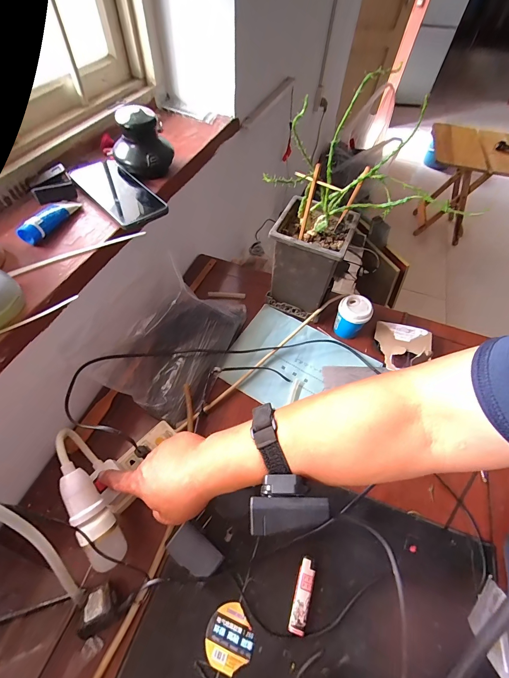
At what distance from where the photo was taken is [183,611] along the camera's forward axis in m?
0.360

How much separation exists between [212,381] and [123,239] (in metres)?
0.261

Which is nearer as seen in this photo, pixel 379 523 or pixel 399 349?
pixel 379 523

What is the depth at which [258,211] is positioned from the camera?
4.260ft

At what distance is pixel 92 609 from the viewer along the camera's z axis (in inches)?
12.97

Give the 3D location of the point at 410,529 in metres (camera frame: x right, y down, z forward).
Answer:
(0.227, 0.277, 0.431)

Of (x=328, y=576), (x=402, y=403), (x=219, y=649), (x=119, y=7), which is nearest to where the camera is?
(x=402, y=403)

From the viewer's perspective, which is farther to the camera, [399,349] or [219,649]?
[399,349]

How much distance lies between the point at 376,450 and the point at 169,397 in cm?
32.8

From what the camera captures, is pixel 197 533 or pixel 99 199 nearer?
pixel 197 533

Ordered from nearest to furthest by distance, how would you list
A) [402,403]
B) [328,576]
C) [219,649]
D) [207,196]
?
[402,403] → [219,649] → [328,576] → [207,196]

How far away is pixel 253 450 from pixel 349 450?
0.289ft

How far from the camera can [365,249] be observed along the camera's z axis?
115.1 cm

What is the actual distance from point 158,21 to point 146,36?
0.122 ft

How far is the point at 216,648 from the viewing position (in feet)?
1.122

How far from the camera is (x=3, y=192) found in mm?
422

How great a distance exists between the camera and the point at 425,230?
1752mm

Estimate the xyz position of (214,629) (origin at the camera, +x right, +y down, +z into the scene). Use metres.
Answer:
(-0.047, 0.344, 0.350)

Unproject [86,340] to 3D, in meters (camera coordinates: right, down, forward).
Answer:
(-0.257, 0.003, 0.454)

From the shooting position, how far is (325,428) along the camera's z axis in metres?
0.262

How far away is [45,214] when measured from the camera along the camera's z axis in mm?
397

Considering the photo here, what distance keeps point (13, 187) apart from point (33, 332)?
25.2 centimetres

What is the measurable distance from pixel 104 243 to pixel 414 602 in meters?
0.628
